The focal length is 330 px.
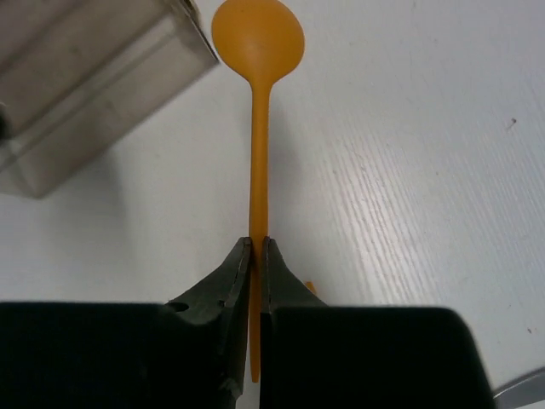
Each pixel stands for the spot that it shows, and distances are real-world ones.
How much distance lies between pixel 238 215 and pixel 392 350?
0.833 feet

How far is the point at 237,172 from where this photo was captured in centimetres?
28.7

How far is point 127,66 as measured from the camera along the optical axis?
322mm

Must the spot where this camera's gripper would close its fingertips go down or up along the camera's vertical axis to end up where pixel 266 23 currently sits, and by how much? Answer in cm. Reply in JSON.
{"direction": "up", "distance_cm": 9.4}

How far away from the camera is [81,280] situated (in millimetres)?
302

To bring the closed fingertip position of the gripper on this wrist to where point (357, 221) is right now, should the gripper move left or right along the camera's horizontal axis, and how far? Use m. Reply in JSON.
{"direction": "right", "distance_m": 0.073}

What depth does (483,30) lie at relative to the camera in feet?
0.863

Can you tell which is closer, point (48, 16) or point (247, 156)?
point (247, 156)

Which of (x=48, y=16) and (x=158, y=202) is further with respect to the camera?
(x=48, y=16)

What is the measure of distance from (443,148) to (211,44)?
0.734 feet

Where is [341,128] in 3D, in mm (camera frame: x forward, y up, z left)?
(275, 67, -56)

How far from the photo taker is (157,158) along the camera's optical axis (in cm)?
30.4

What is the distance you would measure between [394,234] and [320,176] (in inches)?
2.89

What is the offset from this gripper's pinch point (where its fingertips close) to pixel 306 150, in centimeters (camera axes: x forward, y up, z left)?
(12.8, 6.6, -3.5)

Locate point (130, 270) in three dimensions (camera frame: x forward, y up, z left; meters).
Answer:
(0.294, -0.054, 0.126)

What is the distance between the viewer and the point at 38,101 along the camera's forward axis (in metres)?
0.337

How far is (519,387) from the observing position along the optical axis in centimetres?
22.7

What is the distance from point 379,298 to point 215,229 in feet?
0.466

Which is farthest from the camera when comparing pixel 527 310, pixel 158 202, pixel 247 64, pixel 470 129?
pixel 158 202

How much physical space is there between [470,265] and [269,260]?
19.8 cm

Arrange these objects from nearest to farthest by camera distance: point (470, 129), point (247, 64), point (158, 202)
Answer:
1. point (247, 64)
2. point (470, 129)
3. point (158, 202)

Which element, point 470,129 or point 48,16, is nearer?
point 470,129

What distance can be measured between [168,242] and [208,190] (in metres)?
0.057

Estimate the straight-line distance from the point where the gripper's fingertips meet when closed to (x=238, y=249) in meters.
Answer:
0.025

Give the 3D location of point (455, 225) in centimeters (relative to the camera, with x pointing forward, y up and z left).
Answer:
(24.8, -1.2, -13.7)

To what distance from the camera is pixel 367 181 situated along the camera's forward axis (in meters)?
0.265

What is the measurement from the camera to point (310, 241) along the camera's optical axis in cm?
26.7
